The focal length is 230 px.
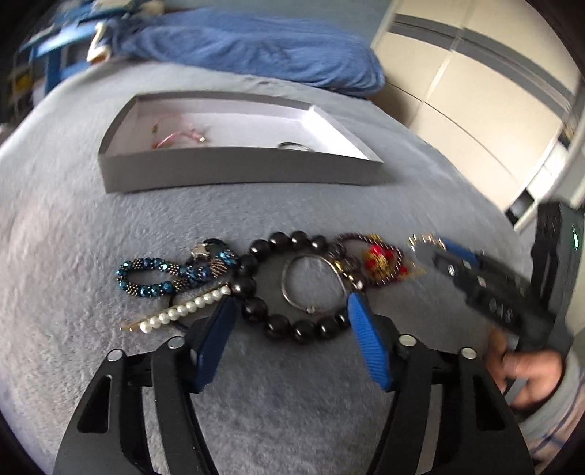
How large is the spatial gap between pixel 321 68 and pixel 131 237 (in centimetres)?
102.4

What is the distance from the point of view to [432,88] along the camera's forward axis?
1.060 m

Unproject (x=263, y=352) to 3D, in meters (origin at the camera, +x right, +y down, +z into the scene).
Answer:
(-0.015, 0.058, 0.106)

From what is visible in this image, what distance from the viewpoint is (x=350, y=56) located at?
759 mm

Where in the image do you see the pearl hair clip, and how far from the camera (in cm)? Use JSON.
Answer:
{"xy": [183, 312], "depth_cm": 10.3}

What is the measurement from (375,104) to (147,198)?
1986 mm

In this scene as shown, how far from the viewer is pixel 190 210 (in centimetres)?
15.3

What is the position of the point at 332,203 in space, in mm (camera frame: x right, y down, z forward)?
(38, -37, 216)

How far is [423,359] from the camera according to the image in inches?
2.37

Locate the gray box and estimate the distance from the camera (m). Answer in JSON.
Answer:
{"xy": [238, 170], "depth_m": 0.176}

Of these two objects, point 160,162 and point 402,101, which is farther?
point 402,101

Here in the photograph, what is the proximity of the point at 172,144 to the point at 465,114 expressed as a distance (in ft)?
4.999

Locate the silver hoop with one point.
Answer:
(313, 285)

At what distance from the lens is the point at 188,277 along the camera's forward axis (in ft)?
0.379

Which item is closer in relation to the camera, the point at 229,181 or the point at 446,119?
the point at 229,181

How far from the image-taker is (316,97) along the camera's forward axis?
0.608m

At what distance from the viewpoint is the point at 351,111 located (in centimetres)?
62.4

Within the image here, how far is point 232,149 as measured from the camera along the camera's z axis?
6.18 inches

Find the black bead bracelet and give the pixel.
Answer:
(256, 307)

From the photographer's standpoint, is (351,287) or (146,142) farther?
(146,142)

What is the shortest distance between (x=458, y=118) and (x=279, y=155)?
1.462 metres
